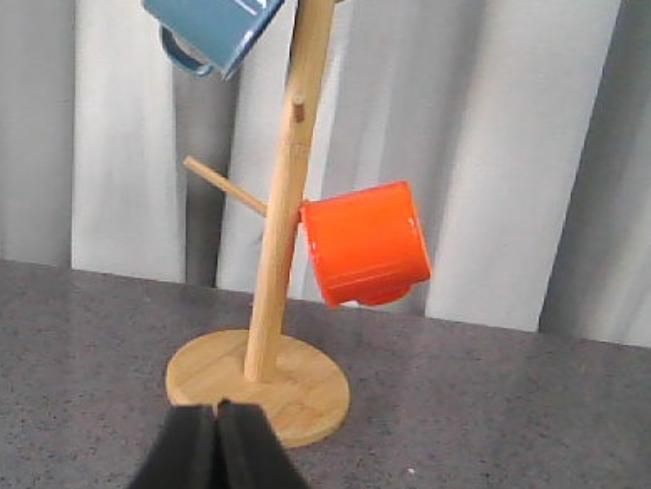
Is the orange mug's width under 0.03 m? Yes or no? No
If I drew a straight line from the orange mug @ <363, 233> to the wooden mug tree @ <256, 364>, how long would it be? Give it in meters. Roughly 0.129 m
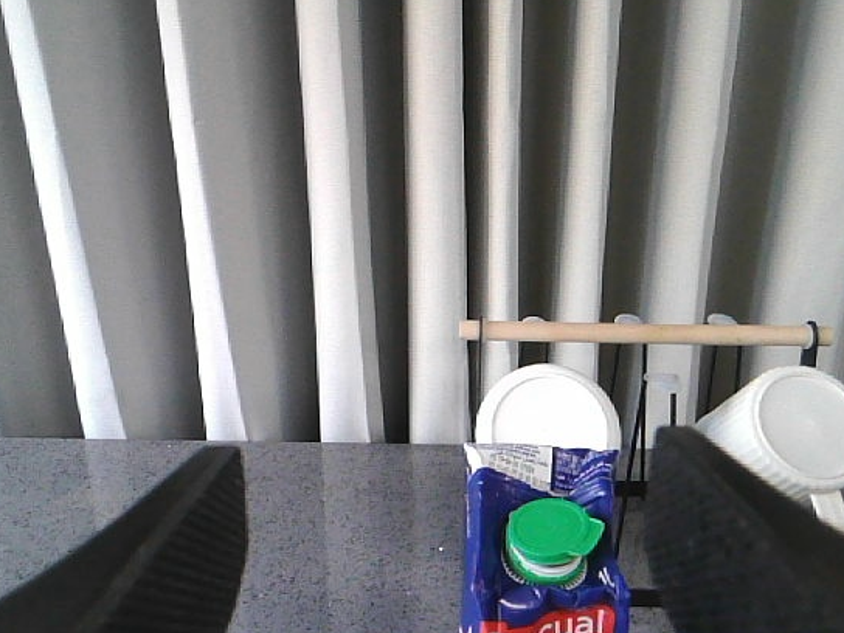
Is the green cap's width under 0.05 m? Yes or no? Yes
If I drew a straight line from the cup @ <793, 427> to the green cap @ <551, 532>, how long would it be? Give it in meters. Roughly 0.234 m
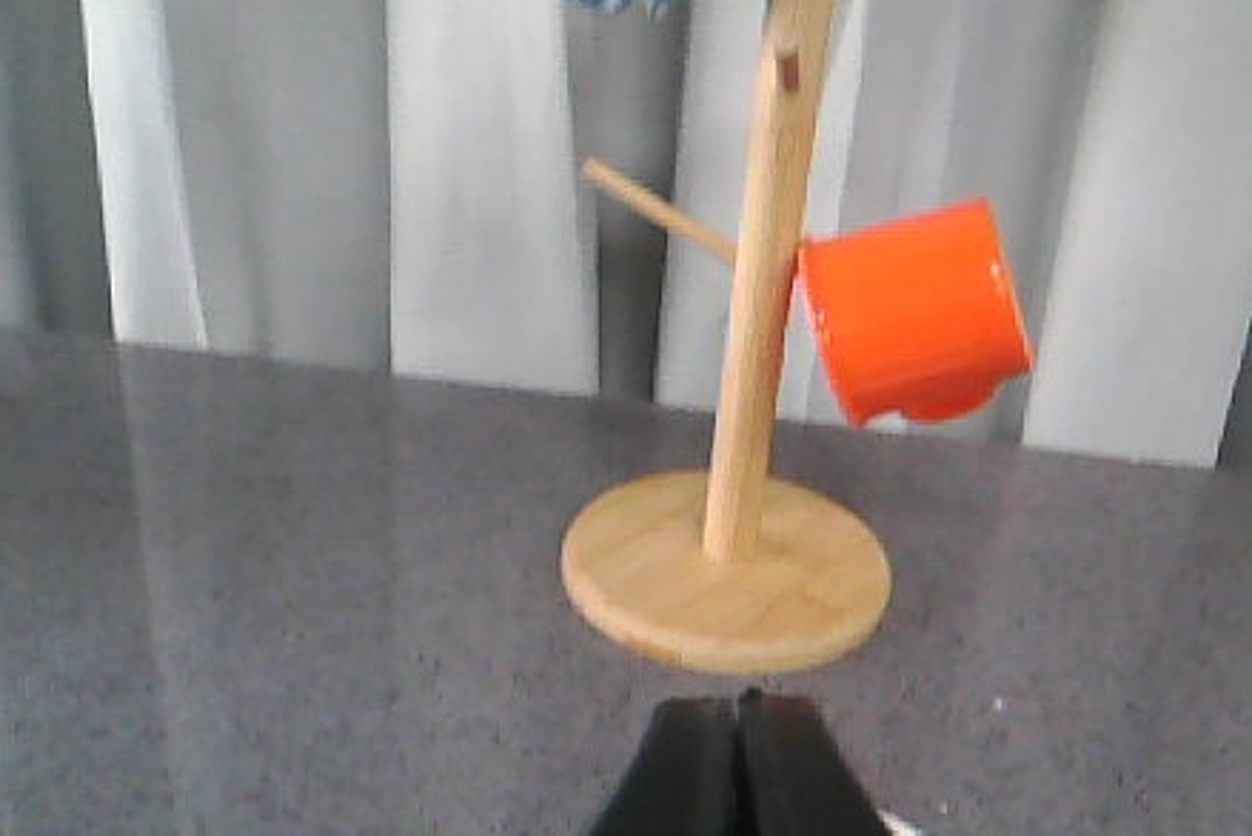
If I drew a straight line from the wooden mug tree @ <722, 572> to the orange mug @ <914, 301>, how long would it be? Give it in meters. Roughly 0.138 m
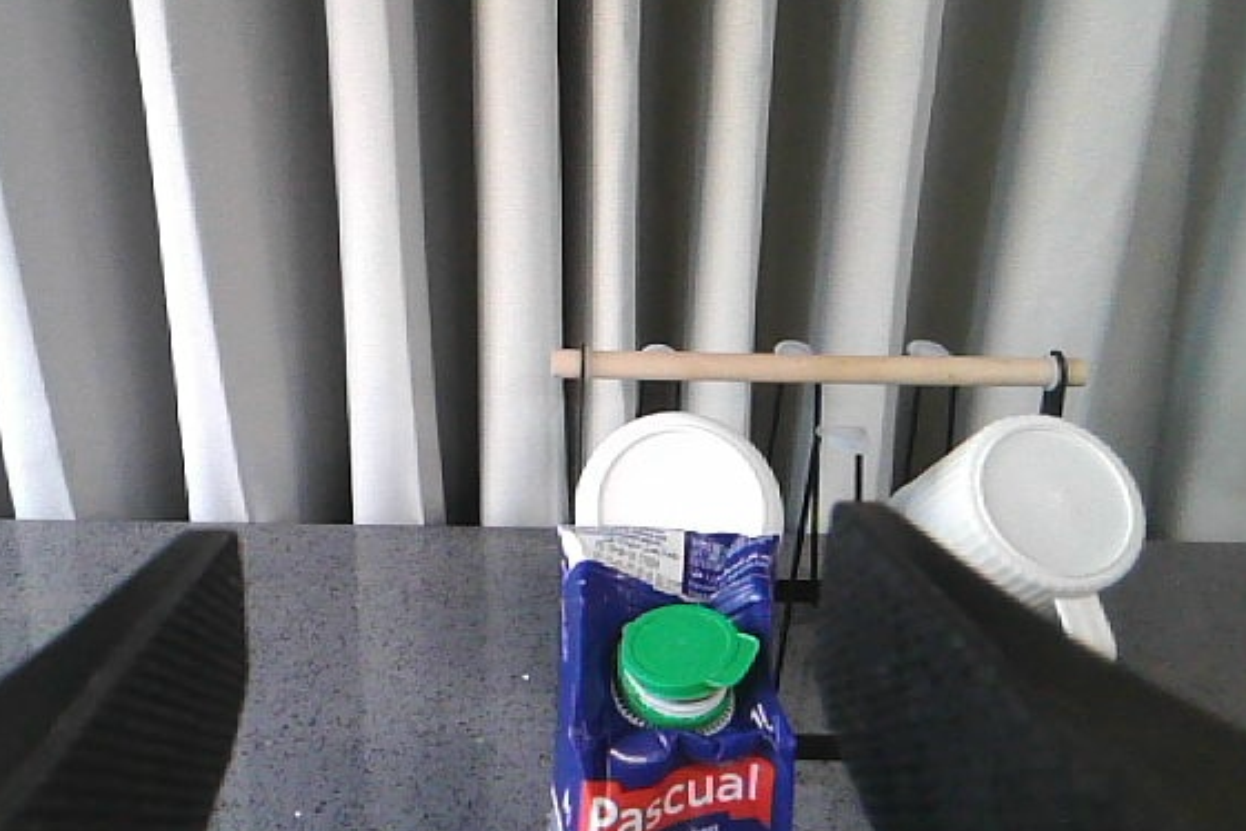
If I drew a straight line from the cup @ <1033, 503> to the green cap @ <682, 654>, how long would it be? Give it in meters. Roughly 0.236 m
